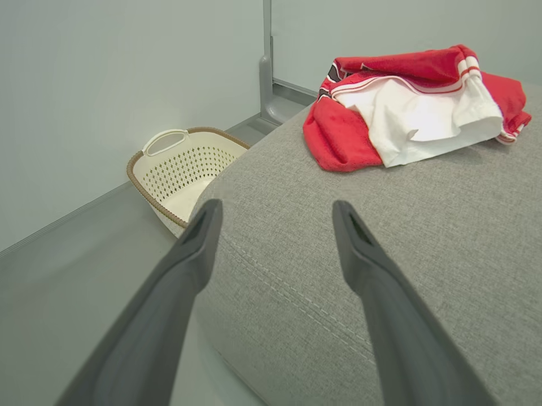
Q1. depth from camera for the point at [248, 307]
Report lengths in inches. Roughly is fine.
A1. The camera is 8 inches from the point at [248, 307].

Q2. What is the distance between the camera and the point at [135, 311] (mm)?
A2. It's about 62 millimetres away.

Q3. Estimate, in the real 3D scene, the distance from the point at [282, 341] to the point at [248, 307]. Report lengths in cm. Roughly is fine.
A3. roughly 3 centimetres

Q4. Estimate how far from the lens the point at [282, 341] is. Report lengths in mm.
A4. It's 202 millimetres away.

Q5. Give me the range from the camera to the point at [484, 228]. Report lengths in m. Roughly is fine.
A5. 0.20 metres or so.

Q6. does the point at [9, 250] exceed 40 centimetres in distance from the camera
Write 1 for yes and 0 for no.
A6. 1

